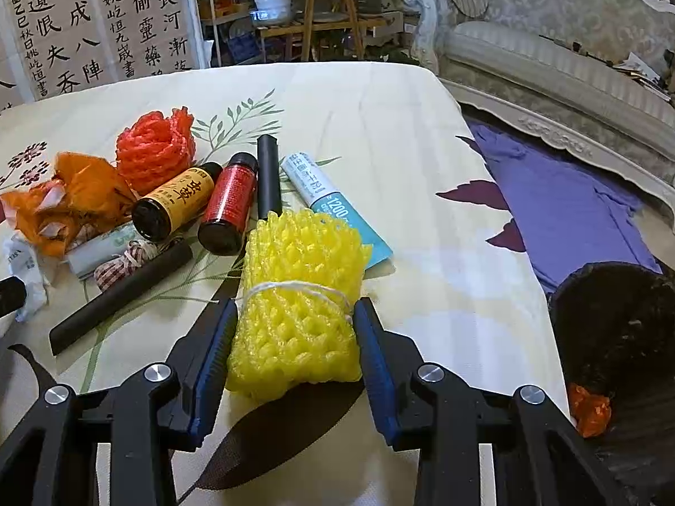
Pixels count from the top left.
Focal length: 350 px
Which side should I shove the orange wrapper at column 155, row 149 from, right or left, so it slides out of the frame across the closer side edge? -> right
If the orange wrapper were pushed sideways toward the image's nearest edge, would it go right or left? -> left
